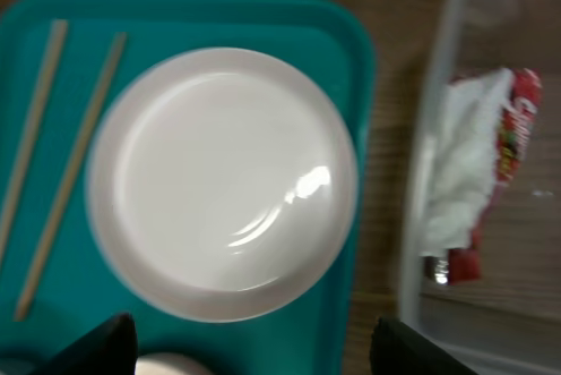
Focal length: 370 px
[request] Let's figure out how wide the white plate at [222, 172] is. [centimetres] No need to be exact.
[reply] approximately 19cm
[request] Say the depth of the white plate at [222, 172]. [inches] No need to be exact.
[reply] approximately 10in
